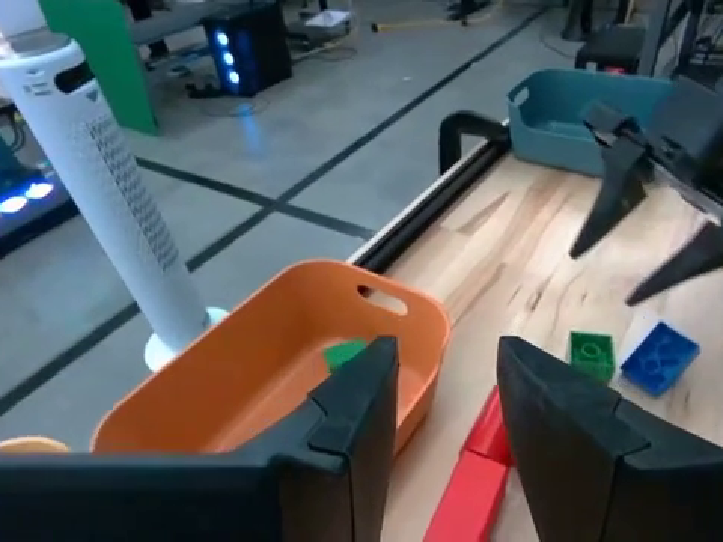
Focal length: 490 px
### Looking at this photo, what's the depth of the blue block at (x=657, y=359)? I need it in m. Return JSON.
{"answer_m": 0.3}

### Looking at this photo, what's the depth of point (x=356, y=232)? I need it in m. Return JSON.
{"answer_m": 2.1}

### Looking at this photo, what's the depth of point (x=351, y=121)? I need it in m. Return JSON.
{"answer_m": 3.1}

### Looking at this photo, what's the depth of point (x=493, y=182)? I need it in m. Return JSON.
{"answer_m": 0.6}

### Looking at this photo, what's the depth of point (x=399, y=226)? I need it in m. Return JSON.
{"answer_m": 0.5}

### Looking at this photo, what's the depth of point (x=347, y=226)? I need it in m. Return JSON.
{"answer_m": 2.2}

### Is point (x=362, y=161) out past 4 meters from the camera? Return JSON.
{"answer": false}

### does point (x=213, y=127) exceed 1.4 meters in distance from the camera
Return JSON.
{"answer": true}

